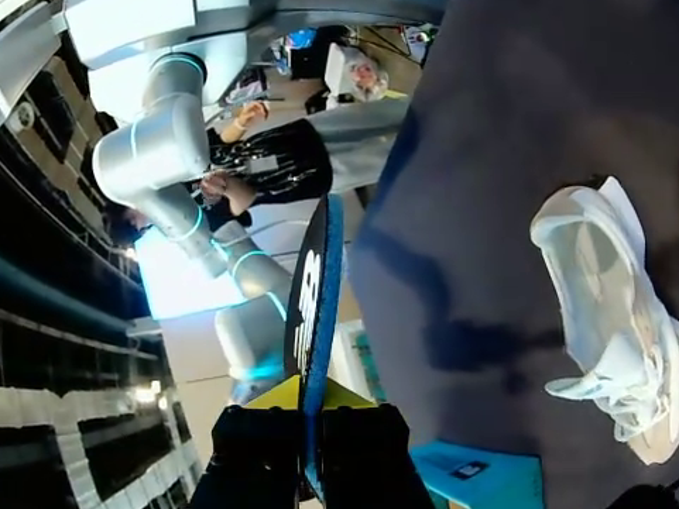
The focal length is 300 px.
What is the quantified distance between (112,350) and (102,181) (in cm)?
714.7

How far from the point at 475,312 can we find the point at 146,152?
0.561 meters

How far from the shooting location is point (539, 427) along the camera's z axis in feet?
1.006

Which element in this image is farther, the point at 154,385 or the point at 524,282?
the point at 154,385

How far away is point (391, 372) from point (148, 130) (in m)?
0.848

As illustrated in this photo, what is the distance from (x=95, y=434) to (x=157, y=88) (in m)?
6.918

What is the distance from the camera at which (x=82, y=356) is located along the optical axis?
414.8 centimetres

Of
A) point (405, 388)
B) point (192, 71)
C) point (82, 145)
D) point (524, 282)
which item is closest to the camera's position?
point (524, 282)

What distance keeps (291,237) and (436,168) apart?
1.891 metres

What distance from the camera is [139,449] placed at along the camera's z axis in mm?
4782

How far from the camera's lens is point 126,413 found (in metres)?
4.872

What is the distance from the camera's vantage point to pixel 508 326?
14.92 inches

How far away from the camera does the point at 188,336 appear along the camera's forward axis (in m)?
1.881

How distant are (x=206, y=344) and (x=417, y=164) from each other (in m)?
1.927

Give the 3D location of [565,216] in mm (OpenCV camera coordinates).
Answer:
(169, -29, 175)

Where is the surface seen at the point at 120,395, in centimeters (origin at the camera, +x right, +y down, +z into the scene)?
(-495.7, 325.2, 491.9)

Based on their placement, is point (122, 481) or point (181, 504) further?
point (181, 504)

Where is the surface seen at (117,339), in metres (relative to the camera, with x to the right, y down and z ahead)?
(-5.132, 1.971, 5.359)

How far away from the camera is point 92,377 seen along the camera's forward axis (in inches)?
167.37

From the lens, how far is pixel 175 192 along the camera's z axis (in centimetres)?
49.3

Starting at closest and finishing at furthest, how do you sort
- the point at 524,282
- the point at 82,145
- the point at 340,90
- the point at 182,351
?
the point at 524,282
the point at 182,351
the point at 340,90
the point at 82,145

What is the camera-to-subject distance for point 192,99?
0.386 m

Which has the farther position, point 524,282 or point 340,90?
point 340,90
